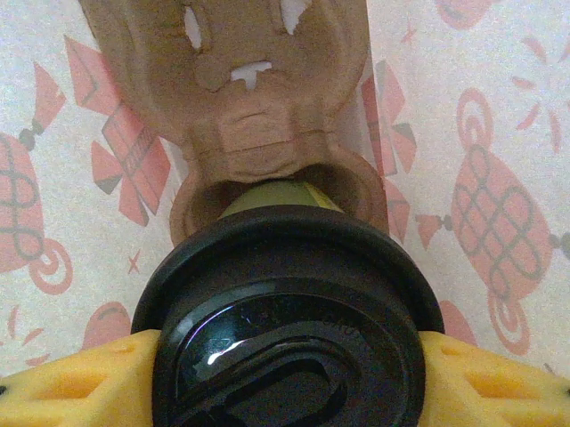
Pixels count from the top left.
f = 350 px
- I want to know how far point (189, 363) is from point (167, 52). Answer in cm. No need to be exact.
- Looks like 13 cm.
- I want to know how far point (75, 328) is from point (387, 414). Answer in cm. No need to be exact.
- Looks like 9 cm.
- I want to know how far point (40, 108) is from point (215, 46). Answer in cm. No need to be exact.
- Looks like 9 cm.
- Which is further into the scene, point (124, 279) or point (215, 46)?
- Point (215, 46) sits farther back.
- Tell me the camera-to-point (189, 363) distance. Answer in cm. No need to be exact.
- Depth: 8 cm.
